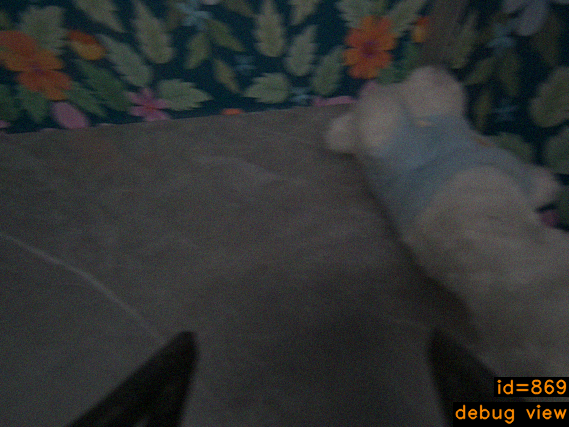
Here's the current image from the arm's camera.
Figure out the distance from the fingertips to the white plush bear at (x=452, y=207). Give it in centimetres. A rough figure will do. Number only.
12
